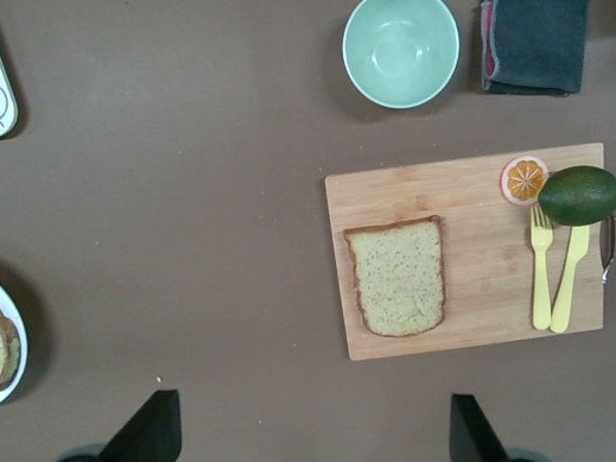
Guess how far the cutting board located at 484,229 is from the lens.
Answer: 55.5 centimetres
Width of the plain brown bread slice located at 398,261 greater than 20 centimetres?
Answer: No
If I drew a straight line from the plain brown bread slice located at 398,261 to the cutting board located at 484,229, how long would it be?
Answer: 11.2 centimetres
